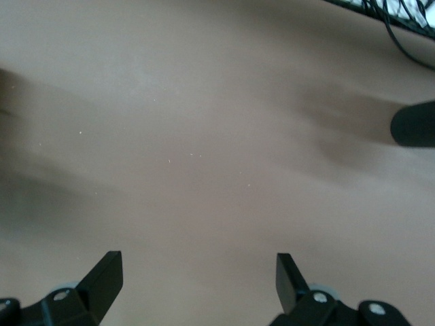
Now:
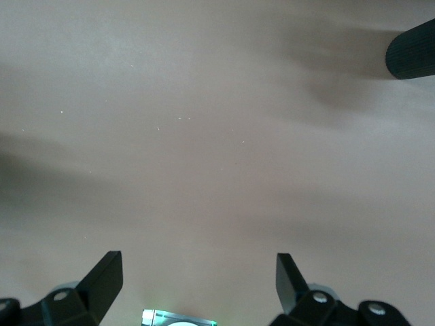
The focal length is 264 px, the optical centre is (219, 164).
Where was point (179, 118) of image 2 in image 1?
[191, 154]
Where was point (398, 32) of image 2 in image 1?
[403, 105]
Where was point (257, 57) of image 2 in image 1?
[272, 108]
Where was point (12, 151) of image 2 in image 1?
[24, 163]
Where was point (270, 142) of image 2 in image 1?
[274, 189]
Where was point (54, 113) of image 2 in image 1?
[72, 132]
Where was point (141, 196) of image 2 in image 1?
[141, 224]
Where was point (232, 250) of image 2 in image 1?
[223, 293]
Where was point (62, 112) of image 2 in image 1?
[80, 133]
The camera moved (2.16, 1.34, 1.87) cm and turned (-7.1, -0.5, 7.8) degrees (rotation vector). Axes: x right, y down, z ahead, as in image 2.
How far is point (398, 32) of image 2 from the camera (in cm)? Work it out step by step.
Match in image 1: (403, 105)
Lens distortion: small
With the camera's turn undone = (403, 105) rotated by (7.1, 0.5, -7.8) degrees = (402, 43)
Shift in y = 43 - 32 = 11 px
Pixels from centre = 43 - 164 = -121 px
Depth = (focal length * move down - pixels from centre * move ahead) / shift = (264 * 1.34 - (-121) * 1.87) / 11 = (353.76 - (-226.27)) / 11 = 580.03 / 11 = 52.7 cm
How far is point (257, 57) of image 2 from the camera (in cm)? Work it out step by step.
Match in image 1: (272, 108)
Lens distortion: small
With the camera's turn undone = (272, 108) rotated by (7.1, 0.5, -7.8) degrees = (266, 65)
Shift in x = 266 - 257 = 9 px, too small to triangulate
Depth ~ 55.3 cm
